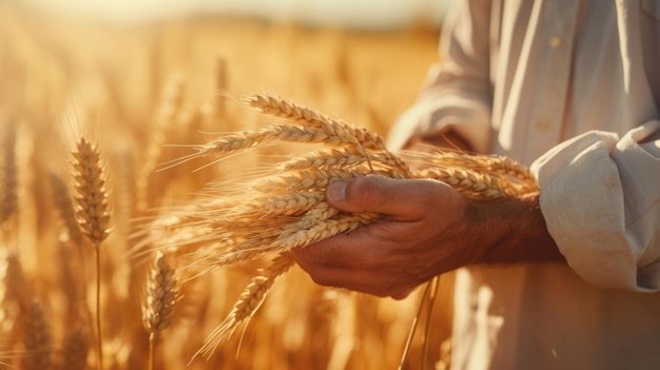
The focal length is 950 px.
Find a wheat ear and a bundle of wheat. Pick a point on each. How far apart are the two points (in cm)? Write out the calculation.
Wheat ear: pixel (247, 303), depth ≈ 87.2 cm
Bundle of wheat: pixel (301, 196), depth ≈ 83.7 cm
Offset across the image ≈ 11.0 cm
Depth offset = 87.2 - 83.7 = 3.5 cm
Total distance = √(offset across the image² + depth offset²) = √(11.0² + 3.5²) = 11.5 cm
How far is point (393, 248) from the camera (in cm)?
89.2
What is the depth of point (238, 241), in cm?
85.8
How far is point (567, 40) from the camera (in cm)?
107.8
